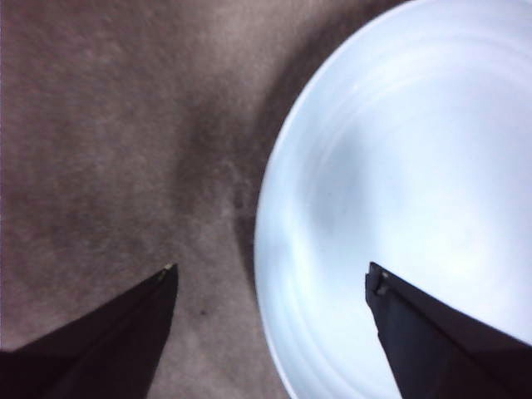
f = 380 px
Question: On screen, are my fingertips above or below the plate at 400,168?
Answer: below

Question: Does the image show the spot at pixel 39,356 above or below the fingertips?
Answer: below

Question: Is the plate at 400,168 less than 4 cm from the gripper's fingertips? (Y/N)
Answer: N

